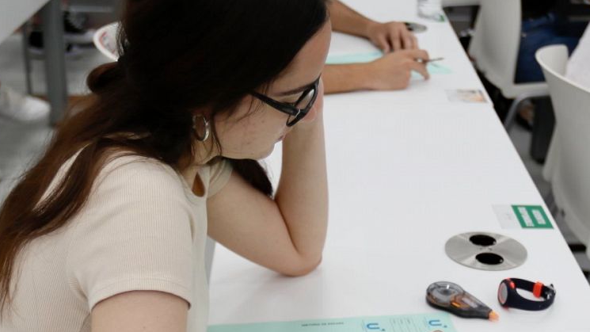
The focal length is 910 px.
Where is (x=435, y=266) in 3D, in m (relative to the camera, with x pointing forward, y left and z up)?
(1.29, -0.20, -0.14)

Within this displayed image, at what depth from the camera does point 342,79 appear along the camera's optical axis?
2007mm

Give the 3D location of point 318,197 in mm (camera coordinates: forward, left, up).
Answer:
(1257, -33, -44)

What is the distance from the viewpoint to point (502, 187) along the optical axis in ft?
5.09

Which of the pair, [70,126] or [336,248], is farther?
[336,248]

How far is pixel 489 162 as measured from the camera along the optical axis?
1652mm

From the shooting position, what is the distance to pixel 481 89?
2.04m

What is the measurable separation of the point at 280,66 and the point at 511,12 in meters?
2.03

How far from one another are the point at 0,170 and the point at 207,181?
245cm

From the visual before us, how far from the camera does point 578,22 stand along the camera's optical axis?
3281mm

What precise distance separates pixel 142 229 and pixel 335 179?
793 millimetres

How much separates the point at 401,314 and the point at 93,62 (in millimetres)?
3707

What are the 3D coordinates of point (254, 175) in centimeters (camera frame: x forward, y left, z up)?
(126, 6, -1)

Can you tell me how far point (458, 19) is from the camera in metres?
5.42

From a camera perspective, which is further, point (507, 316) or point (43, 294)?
point (507, 316)

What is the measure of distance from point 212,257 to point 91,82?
46 cm

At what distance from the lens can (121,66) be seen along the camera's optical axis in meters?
0.97

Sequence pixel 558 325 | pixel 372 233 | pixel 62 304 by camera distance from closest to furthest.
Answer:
pixel 62 304, pixel 558 325, pixel 372 233

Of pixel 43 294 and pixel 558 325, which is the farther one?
pixel 558 325

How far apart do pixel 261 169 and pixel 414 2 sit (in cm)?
173

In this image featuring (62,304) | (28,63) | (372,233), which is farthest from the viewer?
(28,63)

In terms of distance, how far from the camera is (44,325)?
879 mm

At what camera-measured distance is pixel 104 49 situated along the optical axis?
2124 mm
